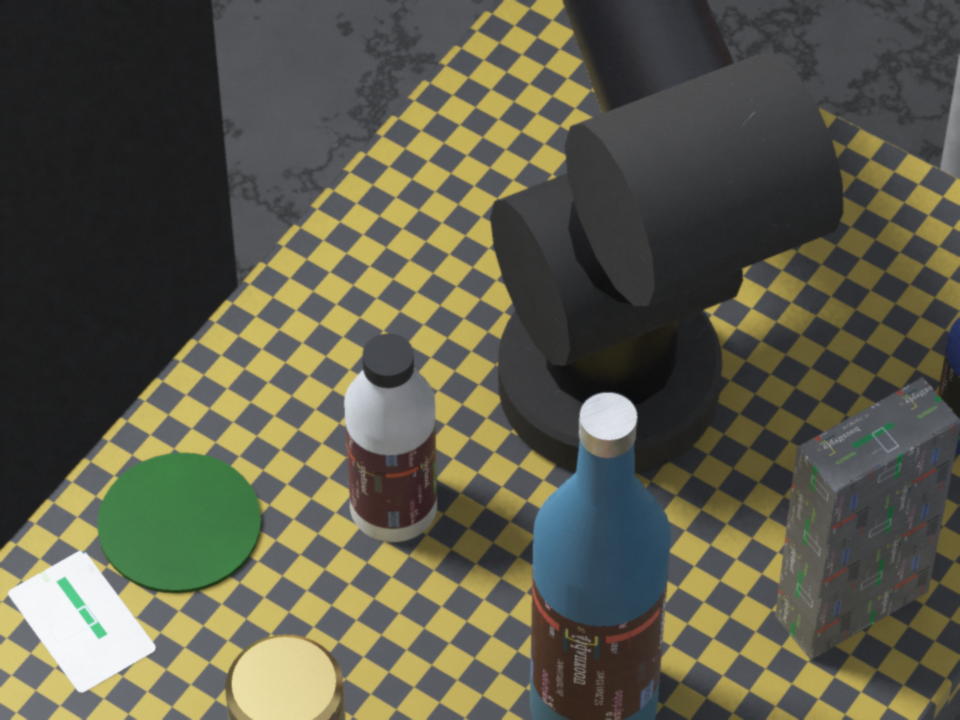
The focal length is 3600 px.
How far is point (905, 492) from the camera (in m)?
2.060
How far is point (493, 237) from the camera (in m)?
2.175
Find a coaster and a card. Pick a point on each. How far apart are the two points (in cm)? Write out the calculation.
Coaster: pixel (179, 522), depth ≈ 220.9 cm
Card: pixel (81, 621), depth ≈ 217.2 cm
Gap across the image ≈ 8.1 cm
Depth gap = 220.9 - 217.2 = 3.7 cm
Total distance = √(gap across the image² + depth gap²) = √(8.1² + 3.7²) = 8.9 cm
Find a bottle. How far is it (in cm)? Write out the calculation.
Location: (391, 443)
Edge pixels: (346, 439), (435, 435)
Size in pixels = √((435 - 346)² + (439 - 435)²) = 89 px
Physical size ≈ 5.3 cm
Depth = focal length × physical size / size in pixels = 3600 × 5.3 / 89 = 214.4 cm
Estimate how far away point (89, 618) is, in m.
2.173
